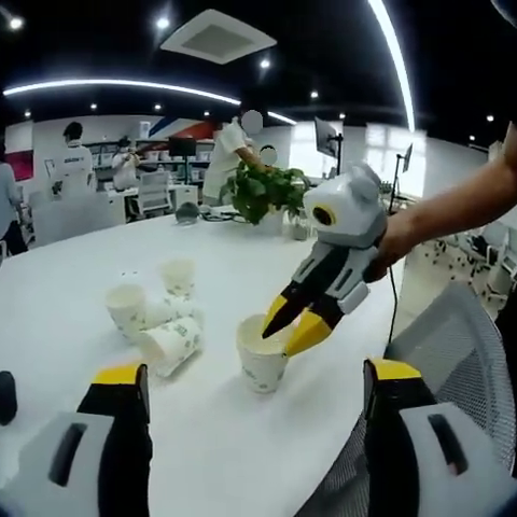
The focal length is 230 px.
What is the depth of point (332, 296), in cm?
20.4
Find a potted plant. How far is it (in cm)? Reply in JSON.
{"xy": [265, 190], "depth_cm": 82.7}
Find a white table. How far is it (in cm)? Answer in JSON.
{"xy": [66, 269], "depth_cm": 55.3}
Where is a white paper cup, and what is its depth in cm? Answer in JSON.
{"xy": [263, 364], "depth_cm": 24.2}
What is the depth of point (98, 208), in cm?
95.7
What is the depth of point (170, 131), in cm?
522.2
